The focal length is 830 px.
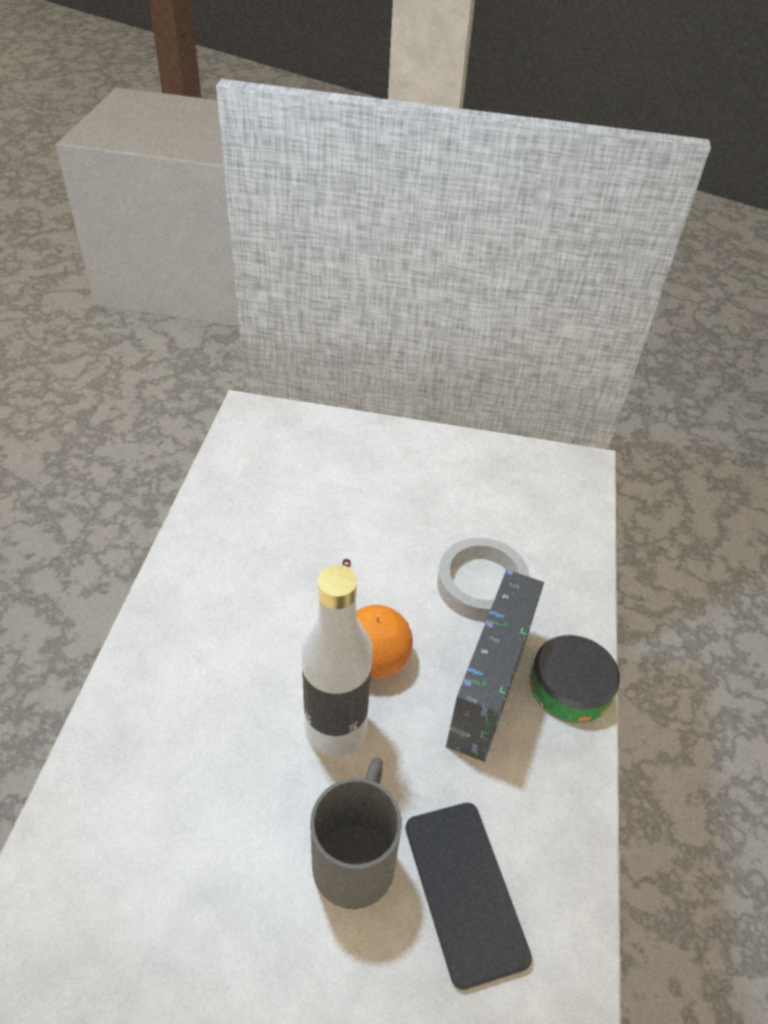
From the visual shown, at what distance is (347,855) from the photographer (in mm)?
717

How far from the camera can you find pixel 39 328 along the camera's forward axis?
2558mm

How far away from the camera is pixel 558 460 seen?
3.518 ft

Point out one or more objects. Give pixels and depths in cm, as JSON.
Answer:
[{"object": "can", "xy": [574, 678], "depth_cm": 81.2}, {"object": "box", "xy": [493, 665], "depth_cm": 74.7}]

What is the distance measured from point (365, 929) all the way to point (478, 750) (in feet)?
0.60

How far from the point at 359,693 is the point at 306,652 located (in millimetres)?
64

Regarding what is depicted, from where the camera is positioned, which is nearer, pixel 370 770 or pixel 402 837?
pixel 370 770

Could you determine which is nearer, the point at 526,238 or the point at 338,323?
the point at 526,238

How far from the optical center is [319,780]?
765 millimetres

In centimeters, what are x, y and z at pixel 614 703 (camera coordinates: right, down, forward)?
(23.1, 19.2, 83.5)

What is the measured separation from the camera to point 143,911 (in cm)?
68.2

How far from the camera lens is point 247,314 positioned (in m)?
1.15

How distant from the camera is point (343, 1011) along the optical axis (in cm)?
64.1

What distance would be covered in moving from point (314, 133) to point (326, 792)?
719 mm

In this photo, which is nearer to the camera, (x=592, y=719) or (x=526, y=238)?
(x=592, y=719)

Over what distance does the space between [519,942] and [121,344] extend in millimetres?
2232

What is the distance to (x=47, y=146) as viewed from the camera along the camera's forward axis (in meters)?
3.39

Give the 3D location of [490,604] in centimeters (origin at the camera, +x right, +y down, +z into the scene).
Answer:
(11.3, 9.8, 88.1)
